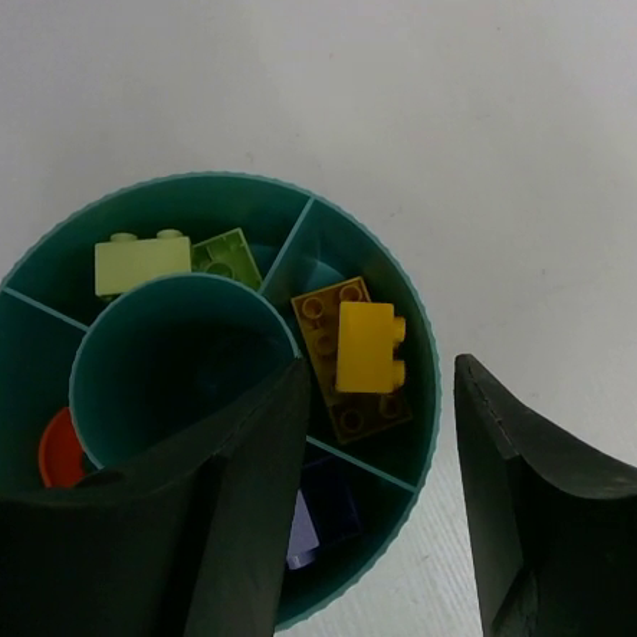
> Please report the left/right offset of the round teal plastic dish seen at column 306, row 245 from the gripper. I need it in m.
My estimate is 0.03 meters to the left.
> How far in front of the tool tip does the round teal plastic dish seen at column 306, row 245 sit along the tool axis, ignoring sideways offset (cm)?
Roughly 7 centimeters ahead of the tips.
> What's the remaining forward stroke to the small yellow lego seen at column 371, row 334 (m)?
0.04 meters forward.
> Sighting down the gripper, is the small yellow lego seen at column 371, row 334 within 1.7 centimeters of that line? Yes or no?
no
